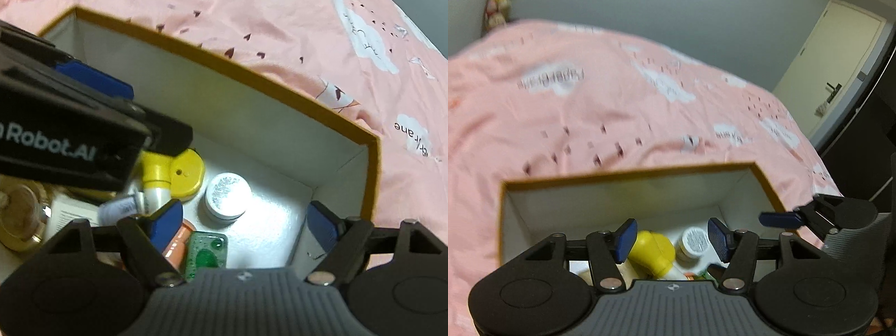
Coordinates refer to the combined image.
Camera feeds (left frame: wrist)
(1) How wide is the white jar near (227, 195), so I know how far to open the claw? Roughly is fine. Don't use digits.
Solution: Four centimetres
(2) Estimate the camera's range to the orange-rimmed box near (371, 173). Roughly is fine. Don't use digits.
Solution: Seventeen centimetres
